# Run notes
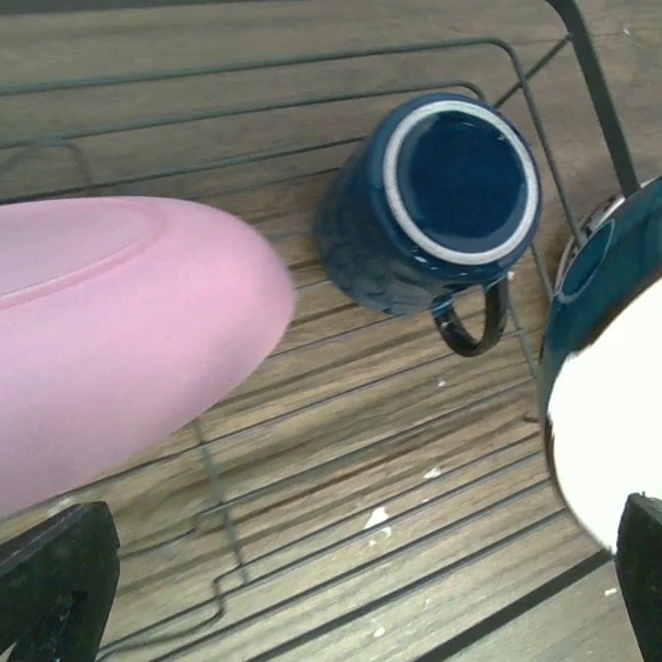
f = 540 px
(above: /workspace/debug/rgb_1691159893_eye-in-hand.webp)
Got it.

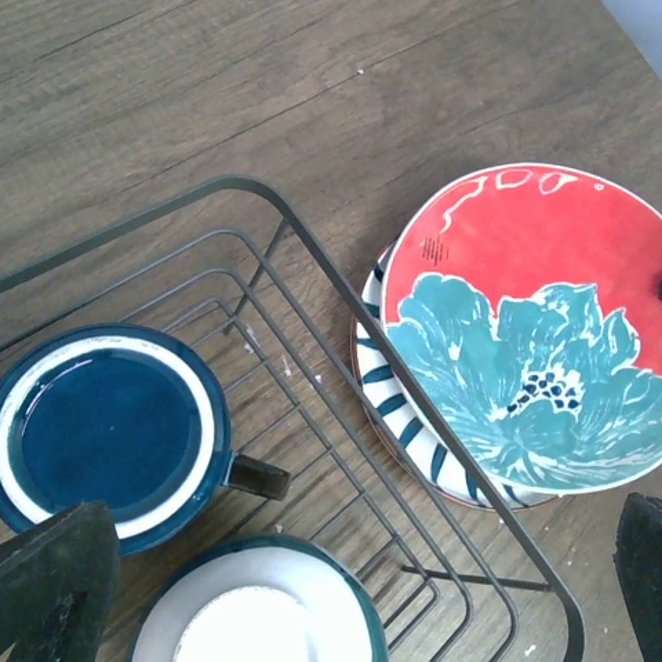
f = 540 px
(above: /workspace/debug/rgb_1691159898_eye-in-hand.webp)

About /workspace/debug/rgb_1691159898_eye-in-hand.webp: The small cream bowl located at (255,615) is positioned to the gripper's left.
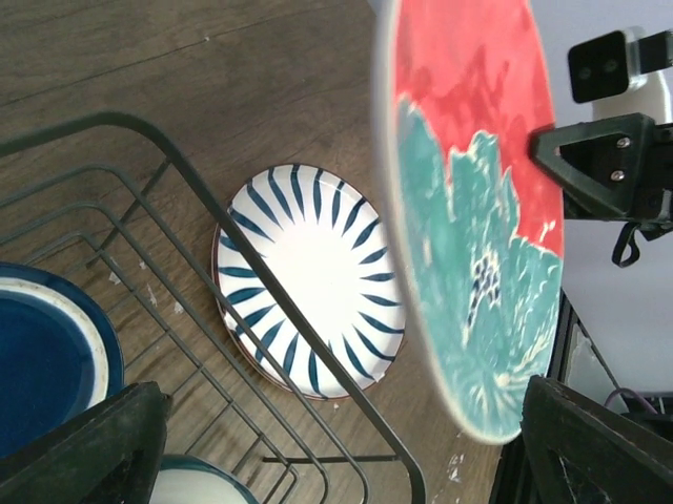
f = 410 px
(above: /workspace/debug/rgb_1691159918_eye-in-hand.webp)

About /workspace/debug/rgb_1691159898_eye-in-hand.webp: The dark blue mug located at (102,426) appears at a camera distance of 18.7 cm.
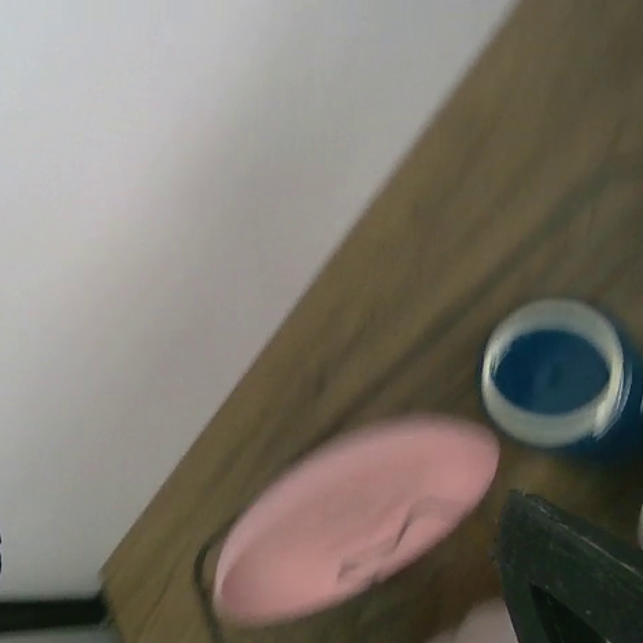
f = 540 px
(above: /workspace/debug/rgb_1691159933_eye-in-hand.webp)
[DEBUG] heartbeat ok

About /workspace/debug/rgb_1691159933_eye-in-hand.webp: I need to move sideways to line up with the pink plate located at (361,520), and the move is 8.0 cm to the right.
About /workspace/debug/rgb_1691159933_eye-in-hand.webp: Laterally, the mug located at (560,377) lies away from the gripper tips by 17.1 cm to the right.
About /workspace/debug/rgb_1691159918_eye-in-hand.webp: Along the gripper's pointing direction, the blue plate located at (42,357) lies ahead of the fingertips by 3.8 cm.
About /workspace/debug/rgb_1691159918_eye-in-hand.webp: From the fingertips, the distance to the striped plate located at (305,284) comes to 25.3 cm.
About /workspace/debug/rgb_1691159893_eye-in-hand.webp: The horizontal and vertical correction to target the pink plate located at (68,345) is 6.3 cm to the left and 2.2 cm up.
